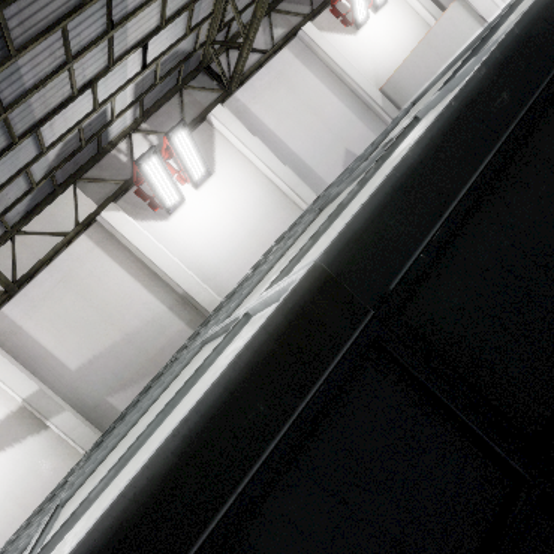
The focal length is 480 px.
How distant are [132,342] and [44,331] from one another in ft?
6.32

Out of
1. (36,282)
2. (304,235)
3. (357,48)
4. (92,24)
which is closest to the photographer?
(304,235)

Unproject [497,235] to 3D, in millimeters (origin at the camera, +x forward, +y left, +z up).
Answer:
(2391, -1072, 189)

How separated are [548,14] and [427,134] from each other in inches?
46.3

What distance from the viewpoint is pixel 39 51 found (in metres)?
7.43

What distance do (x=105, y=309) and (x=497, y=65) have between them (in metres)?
10.1

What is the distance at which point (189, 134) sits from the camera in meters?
11.6

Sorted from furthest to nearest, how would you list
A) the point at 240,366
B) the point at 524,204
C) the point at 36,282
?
1. the point at 36,282
2. the point at 524,204
3. the point at 240,366

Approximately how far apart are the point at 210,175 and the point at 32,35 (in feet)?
18.9

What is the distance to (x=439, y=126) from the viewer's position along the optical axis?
2.36 metres

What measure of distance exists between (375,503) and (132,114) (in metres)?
11.9

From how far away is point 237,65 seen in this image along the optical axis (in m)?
12.3

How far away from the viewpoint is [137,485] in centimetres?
159

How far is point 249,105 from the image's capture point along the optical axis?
44.1ft

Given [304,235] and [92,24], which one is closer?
[304,235]

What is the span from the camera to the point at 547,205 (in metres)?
2.53

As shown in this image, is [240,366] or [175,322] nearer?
[240,366]

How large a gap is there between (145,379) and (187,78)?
795 centimetres

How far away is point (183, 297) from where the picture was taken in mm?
11632

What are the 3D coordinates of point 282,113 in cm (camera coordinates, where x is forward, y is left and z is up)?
(1370, -12, 450)

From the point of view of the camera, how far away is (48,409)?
32.6ft

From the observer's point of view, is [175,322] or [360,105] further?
[360,105]

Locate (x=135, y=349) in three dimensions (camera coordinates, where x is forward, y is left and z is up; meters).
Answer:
(11.00, 3.32, -1.74)
